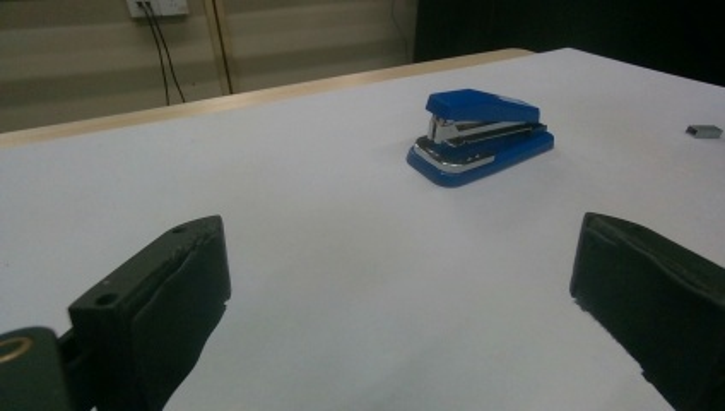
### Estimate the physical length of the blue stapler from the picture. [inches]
4.4 in

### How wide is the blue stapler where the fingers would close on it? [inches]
2.6 in

